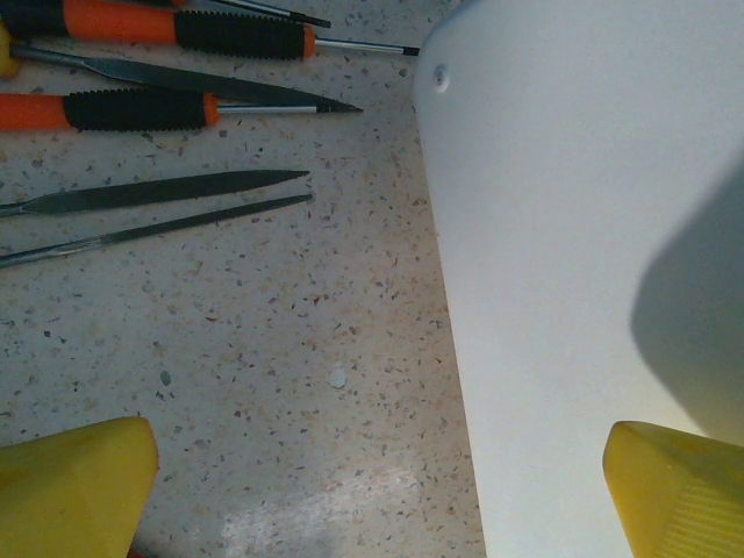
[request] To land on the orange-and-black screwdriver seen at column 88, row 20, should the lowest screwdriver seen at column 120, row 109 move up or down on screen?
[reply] up
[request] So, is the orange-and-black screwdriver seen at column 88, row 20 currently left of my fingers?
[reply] yes
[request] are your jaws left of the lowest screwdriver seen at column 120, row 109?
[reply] no
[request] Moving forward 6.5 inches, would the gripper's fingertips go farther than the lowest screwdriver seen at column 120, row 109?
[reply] yes
